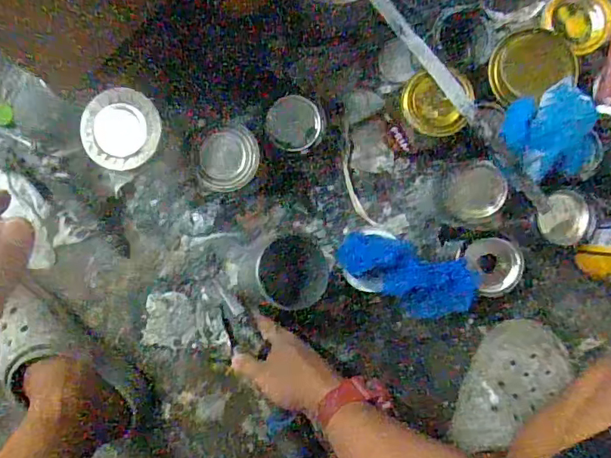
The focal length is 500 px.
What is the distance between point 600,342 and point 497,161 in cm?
24.3

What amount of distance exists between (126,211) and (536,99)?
0.51 metres

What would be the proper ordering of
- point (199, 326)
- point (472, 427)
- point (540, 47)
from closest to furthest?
point (540, 47), point (472, 427), point (199, 326)

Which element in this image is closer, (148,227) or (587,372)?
(587,372)

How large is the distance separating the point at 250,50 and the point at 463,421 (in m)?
0.53

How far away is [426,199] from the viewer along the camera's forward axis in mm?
640

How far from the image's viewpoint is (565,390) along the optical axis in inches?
23.03

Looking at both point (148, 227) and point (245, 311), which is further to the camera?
point (148, 227)

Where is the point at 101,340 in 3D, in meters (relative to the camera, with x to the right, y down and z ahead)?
(-0.266, 0.145, 0.635)

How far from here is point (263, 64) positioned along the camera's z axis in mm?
638

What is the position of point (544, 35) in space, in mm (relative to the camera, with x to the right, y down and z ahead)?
(252, -204, 536)

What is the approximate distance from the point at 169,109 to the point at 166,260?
201 mm

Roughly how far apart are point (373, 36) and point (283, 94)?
0.429ft

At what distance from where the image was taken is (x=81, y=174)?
0.63 meters

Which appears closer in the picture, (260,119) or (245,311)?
(245,311)

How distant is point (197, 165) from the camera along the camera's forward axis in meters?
0.66

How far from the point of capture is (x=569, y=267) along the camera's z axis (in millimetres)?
600

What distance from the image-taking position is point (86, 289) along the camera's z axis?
64.2cm

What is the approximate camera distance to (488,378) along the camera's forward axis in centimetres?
60.5

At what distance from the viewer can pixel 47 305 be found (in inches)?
24.24

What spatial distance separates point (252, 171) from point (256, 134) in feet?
0.17

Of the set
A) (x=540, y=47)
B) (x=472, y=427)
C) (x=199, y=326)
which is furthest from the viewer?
(x=199, y=326)

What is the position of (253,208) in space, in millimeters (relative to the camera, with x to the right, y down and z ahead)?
(-71, -28, 669)
